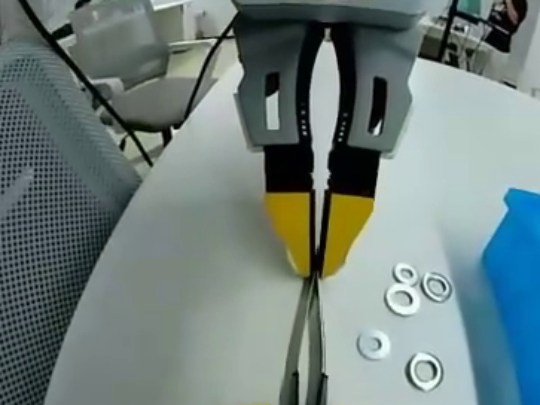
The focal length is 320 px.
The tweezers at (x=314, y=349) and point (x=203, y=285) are 0.068 metres apart.
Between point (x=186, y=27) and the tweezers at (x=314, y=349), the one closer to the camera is the tweezers at (x=314, y=349).
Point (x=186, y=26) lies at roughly 3.656 metres from the camera.
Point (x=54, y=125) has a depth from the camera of 0.179 metres.
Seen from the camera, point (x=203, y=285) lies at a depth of 0.160 metres.
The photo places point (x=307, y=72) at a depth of 0.138 metres.
